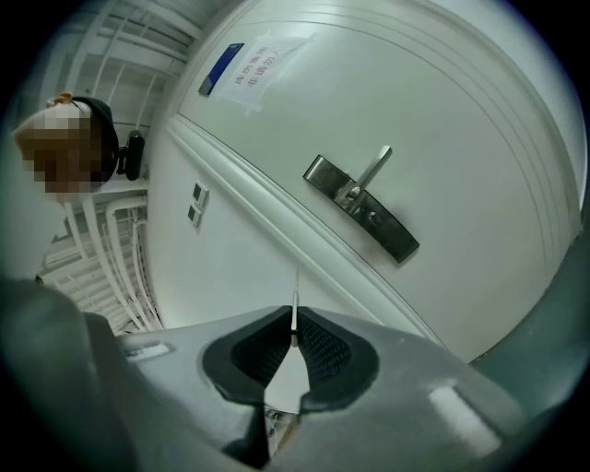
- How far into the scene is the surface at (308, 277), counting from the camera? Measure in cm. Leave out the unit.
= 40.4
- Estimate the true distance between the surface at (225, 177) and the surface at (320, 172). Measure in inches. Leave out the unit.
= 11.9
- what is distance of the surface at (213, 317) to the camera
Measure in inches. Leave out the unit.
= 28.3
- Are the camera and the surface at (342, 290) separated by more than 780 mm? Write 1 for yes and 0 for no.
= 0
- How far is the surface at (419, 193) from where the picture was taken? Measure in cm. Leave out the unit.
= 24.7
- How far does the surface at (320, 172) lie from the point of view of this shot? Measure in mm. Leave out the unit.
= 316
